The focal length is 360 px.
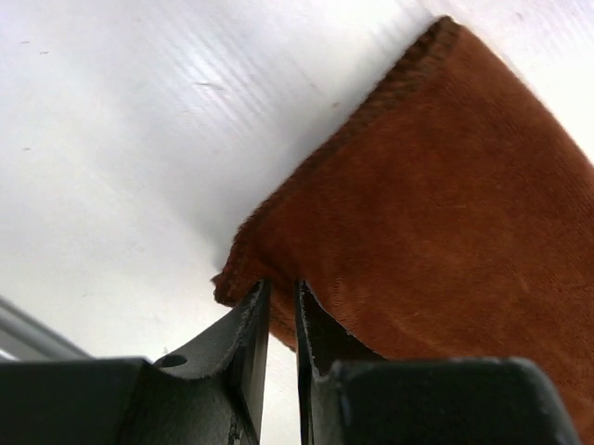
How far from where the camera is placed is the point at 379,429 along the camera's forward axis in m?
0.03

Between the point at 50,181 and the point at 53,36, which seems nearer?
the point at 53,36

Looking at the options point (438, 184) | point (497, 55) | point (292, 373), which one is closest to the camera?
point (497, 55)

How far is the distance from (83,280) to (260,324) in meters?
0.12

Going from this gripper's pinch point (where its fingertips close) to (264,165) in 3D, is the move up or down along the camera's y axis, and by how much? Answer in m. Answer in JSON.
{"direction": "up", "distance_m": 0.048}

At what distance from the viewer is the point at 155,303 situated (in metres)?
0.18

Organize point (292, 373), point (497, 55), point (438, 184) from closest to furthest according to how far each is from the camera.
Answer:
1. point (497, 55)
2. point (438, 184)
3. point (292, 373)

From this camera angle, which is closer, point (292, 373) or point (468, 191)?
point (468, 191)

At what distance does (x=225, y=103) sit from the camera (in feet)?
0.43

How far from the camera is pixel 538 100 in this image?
0.12 meters

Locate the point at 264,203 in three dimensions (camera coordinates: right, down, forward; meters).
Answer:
(-0.016, -0.009, 0.147)

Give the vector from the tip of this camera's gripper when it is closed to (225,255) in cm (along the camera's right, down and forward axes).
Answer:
(-2.7, -1.1, 1.3)

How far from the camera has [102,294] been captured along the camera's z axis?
0.577 feet

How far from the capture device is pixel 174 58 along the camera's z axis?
0.411 ft

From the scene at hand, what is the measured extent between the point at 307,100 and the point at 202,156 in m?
0.05

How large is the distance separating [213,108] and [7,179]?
3.78 inches

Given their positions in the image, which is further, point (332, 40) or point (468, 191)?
point (468, 191)

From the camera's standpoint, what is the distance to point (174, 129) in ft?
0.45

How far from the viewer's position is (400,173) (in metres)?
0.14

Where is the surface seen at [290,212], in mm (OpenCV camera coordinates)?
(-5, -5, 146)

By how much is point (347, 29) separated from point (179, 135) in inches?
2.82

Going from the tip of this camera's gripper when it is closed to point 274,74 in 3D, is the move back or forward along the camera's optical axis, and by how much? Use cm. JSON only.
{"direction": "back", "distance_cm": 2.2}

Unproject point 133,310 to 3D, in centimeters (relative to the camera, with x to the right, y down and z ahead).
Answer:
(-8.5, 4.2, 17.9)

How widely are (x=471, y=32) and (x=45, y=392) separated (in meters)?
0.14

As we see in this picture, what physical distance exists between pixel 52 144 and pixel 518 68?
0.572 feet

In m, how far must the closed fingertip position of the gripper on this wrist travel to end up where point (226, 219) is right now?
0.04

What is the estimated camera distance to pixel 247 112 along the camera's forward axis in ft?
0.43
